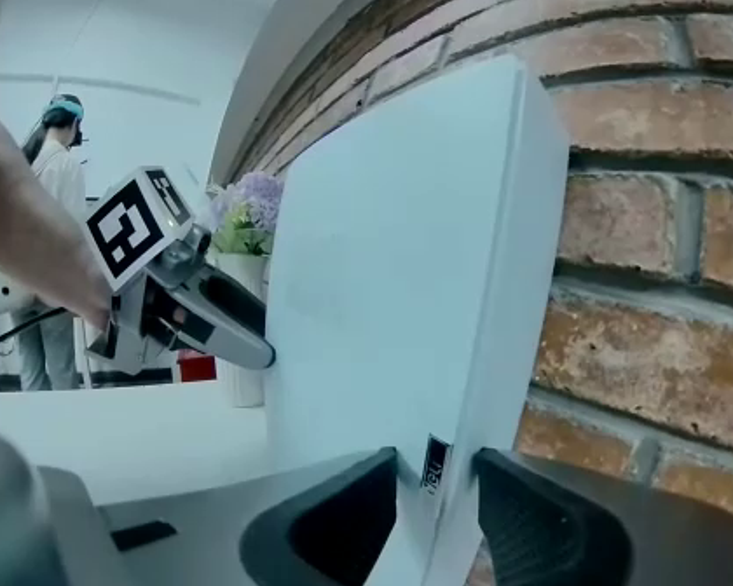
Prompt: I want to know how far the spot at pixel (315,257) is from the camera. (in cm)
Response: About 16.3 centimetres.

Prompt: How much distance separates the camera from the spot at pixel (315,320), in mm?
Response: Roughly 155 millimetres.

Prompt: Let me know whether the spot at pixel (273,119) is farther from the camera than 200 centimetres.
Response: No.

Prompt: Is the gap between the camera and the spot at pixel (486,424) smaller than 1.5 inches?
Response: No.

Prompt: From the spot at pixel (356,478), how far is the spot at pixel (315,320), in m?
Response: Close to 0.096 metres.

